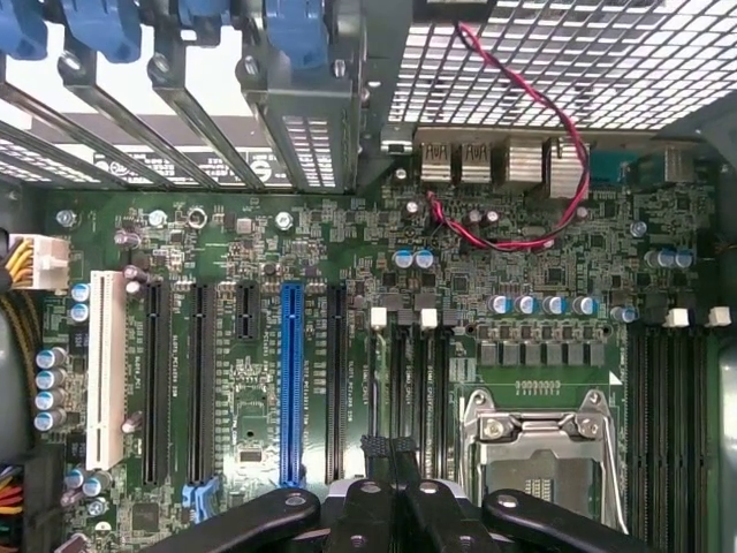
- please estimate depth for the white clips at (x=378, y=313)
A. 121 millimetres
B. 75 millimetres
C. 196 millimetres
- C
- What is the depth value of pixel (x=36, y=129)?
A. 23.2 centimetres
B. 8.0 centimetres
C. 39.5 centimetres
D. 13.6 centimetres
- D
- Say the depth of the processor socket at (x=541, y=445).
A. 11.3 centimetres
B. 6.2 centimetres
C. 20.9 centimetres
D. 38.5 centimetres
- C
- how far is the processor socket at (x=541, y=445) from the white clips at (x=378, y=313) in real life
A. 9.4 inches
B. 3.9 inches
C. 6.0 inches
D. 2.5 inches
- B
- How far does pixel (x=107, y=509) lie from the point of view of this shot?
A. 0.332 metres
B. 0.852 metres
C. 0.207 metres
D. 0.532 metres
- C
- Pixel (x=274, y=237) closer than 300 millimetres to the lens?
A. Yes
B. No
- A
